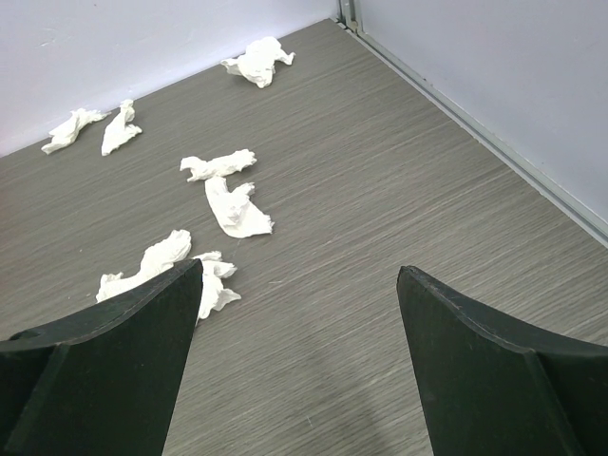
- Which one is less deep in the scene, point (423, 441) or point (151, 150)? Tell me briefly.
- Between point (423, 441) and point (151, 150), the lens is nearest to point (423, 441).
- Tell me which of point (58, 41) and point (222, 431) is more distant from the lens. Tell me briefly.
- Given point (58, 41) and point (222, 431), the farther one from the lens is point (58, 41).
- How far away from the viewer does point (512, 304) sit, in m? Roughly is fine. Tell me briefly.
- Point (512, 304) has a depth from the camera of 0.27 meters.
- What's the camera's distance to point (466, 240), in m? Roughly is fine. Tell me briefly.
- Point (466, 240) appears at a camera distance of 0.31 meters.
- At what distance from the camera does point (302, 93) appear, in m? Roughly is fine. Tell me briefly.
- In camera coordinates, point (302, 93) has a depth of 0.48 meters.
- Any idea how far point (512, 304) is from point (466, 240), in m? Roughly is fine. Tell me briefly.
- The estimated distance from point (466, 240) to point (512, 304) is 0.06 meters.
